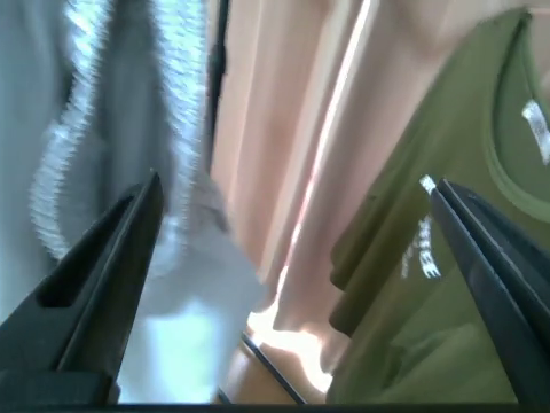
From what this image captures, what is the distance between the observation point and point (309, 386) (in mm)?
958

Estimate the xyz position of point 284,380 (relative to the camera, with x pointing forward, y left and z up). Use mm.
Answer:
(968, -26, -456)

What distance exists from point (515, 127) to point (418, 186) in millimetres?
171

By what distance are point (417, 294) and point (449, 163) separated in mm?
156

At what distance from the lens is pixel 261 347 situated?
103.6 cm

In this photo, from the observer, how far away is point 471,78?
0.415 m

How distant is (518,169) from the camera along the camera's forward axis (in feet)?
1.043

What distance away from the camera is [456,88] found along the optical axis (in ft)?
1.447

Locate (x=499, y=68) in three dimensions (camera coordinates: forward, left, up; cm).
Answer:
(36.7, -22.3, 13.7)

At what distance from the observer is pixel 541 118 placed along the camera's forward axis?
309 millimetres

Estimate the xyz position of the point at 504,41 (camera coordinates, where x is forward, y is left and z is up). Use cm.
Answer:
(36.5, -22.8, 16.3)

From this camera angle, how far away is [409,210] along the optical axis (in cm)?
51.5

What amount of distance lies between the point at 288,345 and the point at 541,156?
2.831 feet

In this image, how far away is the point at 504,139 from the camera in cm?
34.3

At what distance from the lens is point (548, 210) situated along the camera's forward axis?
10.55 inches

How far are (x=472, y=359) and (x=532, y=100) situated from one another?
22.7cm
